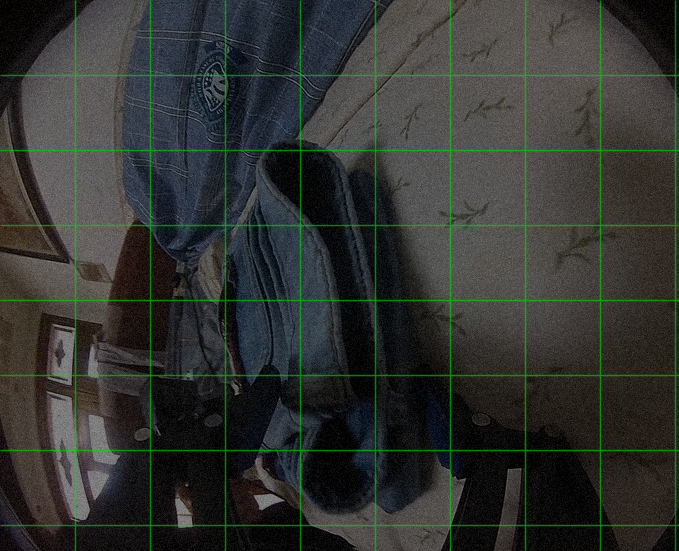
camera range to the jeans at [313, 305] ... 116 millimetres
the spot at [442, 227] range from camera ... 110 millimetres
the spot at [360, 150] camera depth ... 178 millimetres
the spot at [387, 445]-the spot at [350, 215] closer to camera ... the spot at [387, 445]
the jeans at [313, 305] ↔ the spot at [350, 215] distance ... 47 millimetres
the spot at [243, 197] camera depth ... 456 millimetres
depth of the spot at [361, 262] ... 114 millimetres
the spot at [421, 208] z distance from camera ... 121 millimetres
